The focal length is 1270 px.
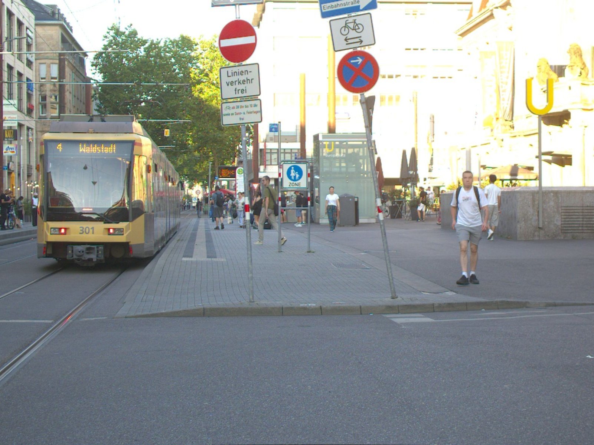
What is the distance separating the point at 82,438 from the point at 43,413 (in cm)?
113

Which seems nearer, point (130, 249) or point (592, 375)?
point (592, 375)

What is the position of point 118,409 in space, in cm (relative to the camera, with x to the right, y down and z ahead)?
(-128, 134, 919)

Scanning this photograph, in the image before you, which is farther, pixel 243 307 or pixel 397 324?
pixel 243 307

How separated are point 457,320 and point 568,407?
634 centimetres

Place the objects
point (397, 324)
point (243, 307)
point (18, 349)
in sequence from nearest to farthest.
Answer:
point (18, 349) → point (397, 324) → point (243, 307)

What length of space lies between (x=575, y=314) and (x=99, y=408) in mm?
8765

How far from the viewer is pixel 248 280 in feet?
70.3

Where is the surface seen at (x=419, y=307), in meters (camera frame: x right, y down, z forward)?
(1.59, 1.10, 16.50)

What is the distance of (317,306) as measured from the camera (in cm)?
1663

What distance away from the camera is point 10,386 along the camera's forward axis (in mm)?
10497

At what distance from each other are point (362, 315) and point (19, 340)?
14.8 ft

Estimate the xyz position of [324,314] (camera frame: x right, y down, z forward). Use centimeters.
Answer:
(36, 117, 1628)

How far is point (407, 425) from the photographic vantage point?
27.8ft

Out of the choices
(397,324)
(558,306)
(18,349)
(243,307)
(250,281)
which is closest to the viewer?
(18,349)

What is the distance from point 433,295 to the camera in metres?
19.1

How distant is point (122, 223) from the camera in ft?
87.5

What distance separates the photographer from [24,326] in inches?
604

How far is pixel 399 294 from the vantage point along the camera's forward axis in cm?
1906

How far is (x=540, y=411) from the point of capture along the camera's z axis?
911 cm

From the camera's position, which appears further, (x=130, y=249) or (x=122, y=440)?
(x=130, y=249)

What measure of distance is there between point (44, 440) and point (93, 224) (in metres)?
18.7

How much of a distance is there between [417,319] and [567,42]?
62.8 meters
